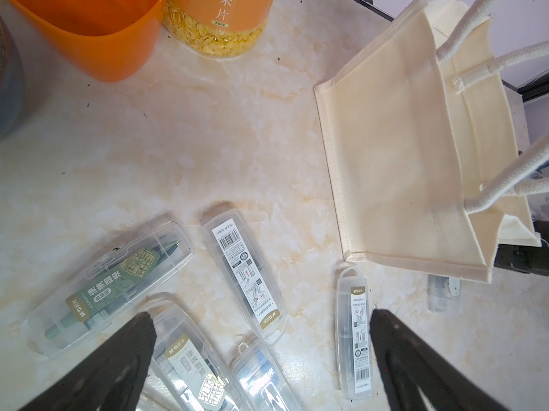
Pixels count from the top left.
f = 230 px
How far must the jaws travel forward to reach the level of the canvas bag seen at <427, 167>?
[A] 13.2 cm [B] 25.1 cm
A
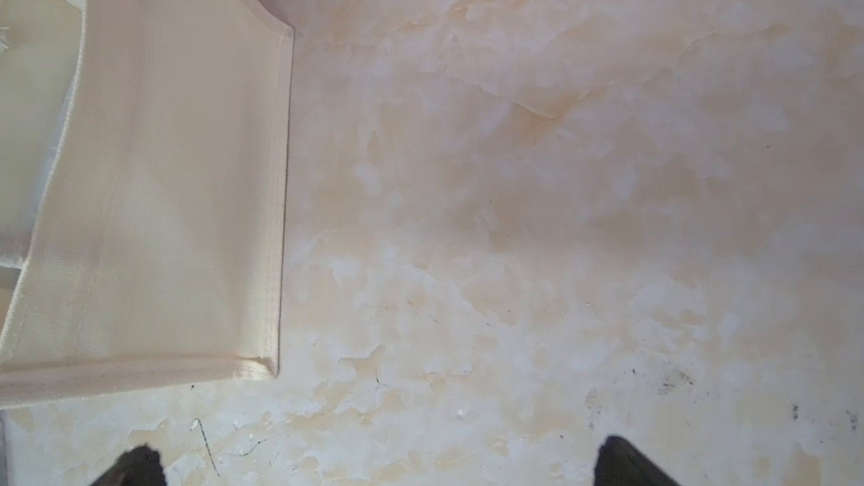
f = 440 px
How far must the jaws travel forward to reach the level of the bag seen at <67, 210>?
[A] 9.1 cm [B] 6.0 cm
A
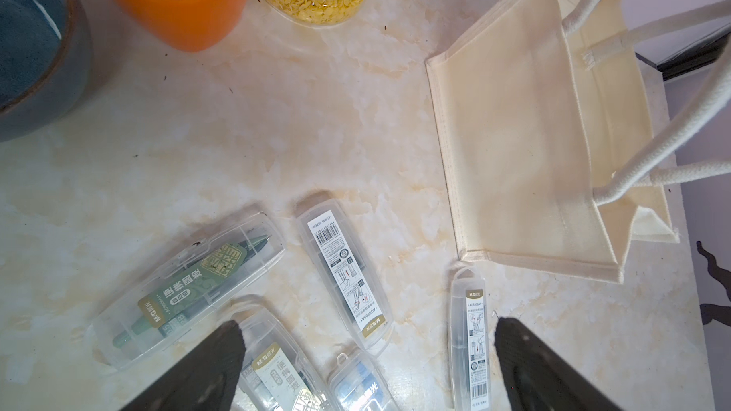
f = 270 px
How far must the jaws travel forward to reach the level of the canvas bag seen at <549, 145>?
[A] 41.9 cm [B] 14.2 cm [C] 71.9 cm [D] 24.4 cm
B
